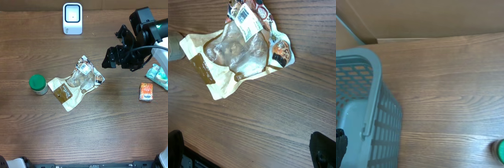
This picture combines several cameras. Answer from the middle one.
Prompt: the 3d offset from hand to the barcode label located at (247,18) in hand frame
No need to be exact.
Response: 0.00 meters left, then 0.06 meters up, then 0.19 meters forward

